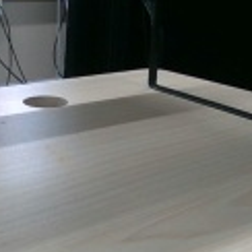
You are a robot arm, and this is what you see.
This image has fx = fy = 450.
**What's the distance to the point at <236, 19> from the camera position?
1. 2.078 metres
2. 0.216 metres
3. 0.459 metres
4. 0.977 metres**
4

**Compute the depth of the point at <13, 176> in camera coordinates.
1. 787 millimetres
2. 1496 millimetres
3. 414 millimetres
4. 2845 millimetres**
3

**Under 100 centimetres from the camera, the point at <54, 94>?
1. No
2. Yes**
2

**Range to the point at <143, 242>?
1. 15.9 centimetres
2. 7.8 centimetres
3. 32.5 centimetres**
3

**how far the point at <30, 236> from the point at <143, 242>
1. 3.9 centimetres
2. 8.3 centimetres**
2

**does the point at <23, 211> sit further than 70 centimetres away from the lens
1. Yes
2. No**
2

